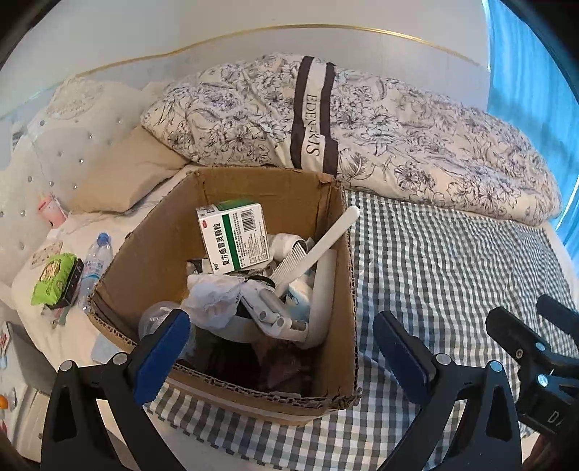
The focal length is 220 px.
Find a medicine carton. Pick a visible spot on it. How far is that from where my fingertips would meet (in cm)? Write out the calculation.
Where the fingertips would meet: pixel (281, 306), depth ~ 13.1 cm
Medicine carton: pixel (235, 239), depth ~ 26.7 cm
Ahead = object depth - fingertip depth = 26.7 - 13.1 = 13.6 cm
Right of the fingertips ~ -5.5 cm
Down from the fingertips ~ -4.5 cm
Distance = sqrt(ahead**2 + right**2 + down**2) = sqrt(13.6**2 + (-5.5)**2 + (-4.5)**2) = 15.3 cm
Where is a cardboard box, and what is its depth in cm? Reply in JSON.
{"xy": [224, 290], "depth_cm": 20.6}
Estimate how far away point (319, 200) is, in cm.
32.0
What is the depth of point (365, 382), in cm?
22.9
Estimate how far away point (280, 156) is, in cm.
54.3
